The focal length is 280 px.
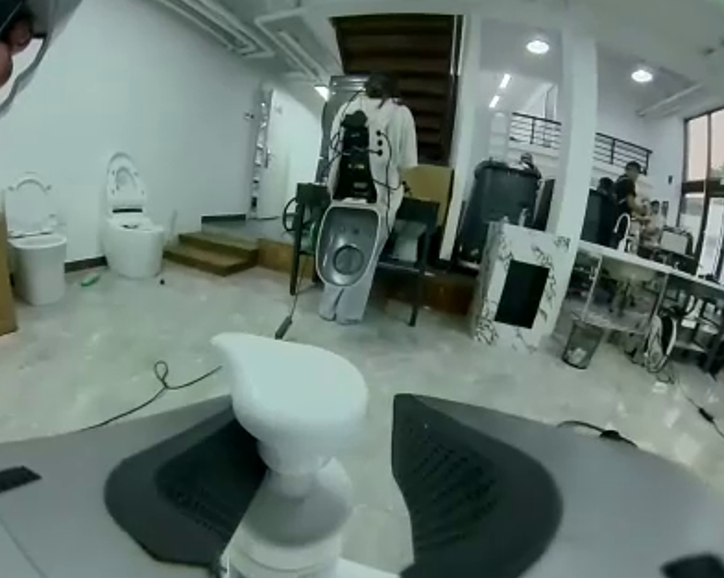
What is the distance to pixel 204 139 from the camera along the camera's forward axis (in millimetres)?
2629

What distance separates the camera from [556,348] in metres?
1.97

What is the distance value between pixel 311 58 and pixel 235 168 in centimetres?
187.2

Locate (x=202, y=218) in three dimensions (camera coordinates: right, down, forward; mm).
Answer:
(-1962, -844, 2996)

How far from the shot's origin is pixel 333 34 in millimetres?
2330

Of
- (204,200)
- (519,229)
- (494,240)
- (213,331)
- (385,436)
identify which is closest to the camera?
(385,436)

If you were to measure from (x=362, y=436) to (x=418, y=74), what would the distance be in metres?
3.59

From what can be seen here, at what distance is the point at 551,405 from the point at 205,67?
4.24 meters

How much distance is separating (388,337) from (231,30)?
348.8 centimetres

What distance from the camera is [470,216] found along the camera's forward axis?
2.49 metres

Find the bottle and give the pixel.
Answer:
(287, 508)

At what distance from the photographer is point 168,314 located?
145.1cm

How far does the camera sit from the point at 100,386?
0.80 m

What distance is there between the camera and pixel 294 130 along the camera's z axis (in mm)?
4440

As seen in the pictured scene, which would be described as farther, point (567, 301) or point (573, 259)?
point (567, 301)

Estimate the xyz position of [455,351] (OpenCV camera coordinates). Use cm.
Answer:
(58.7, 39.8, 172.0)

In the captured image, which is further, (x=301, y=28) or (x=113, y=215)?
(x=301, y=28)

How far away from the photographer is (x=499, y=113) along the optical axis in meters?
2.87
